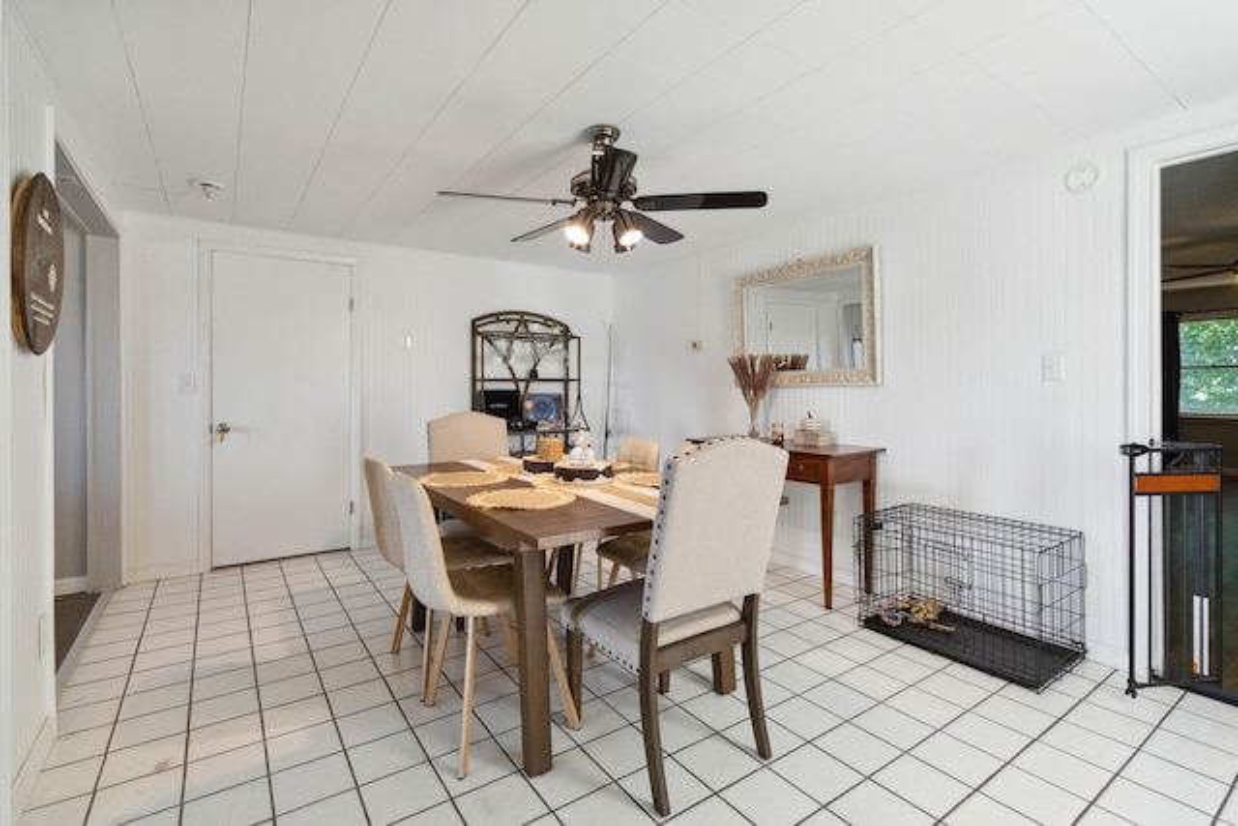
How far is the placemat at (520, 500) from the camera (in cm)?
212.7
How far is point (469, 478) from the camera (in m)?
2.60
